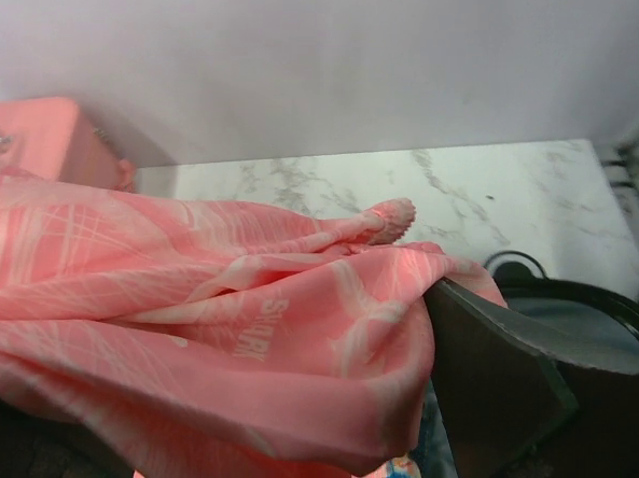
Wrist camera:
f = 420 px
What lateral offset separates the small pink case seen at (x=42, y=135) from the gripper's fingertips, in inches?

Left by 9 inches

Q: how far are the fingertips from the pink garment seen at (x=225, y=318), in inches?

2 inches

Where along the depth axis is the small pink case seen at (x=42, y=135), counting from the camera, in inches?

15 inches

